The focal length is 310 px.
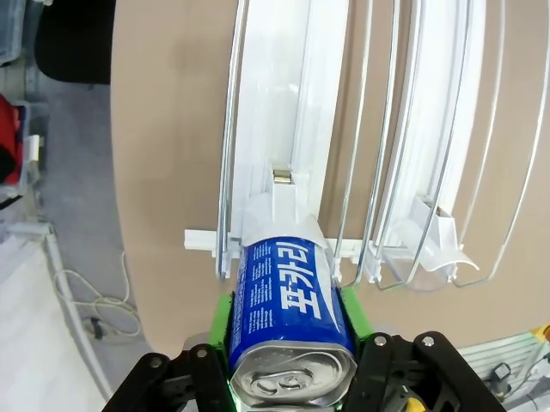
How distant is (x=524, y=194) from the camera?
0.24 meters

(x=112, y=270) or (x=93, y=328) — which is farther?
(x=93, y=328)

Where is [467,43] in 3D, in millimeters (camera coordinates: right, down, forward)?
(146, -128, 183)

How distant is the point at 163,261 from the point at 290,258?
0.504 ft

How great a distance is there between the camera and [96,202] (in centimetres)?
116.6

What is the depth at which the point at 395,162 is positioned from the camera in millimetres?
219

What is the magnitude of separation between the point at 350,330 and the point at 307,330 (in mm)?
24

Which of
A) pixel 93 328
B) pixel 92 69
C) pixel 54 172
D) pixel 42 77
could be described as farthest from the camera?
pixel 93 328

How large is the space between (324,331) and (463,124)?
0.659 ft

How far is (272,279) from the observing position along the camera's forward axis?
0.414 ft

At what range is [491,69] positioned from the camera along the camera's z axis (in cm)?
19.6

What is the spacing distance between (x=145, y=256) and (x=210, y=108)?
135 millimetres

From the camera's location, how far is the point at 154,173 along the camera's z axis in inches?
8.70

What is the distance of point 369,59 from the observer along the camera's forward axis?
193 millimetres

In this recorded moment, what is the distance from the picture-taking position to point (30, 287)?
1096 millimetres

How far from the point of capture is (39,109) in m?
0.98

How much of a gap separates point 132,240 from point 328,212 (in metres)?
0.16

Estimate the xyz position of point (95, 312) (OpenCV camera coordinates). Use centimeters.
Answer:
(-94.3, 53.2, 138.4)

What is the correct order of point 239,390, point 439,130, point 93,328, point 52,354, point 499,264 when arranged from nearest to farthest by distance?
point 239,390
point 439,130
point 499,264
point 52,354
point 93,328

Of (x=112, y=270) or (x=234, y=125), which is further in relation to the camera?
(x=112, y=270)

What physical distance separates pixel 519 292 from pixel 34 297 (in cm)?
168.5

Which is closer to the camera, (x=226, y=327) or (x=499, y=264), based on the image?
(x=226, y=327)

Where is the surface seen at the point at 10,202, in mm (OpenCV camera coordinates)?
(-1209, -37, 1053)
